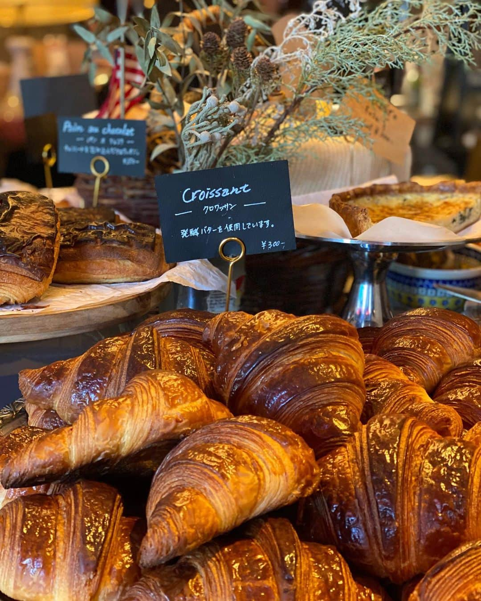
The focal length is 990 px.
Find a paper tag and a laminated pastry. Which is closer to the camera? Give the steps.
Paper tag: at (226, 211), depth ≈ 73.5 cm
Laminated pastry: at (120, 367), depth ≈ 58.0 cm
Compare the depths: 58.0 < 73.5
Closer: laminated pastry
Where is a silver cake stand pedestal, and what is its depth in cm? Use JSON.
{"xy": [375, 275], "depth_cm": 87.6}
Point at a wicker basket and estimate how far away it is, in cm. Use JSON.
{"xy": [295, 280], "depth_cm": 95.3}
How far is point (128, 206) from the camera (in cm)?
105.1
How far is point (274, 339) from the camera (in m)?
0.579
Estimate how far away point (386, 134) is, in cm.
102.3
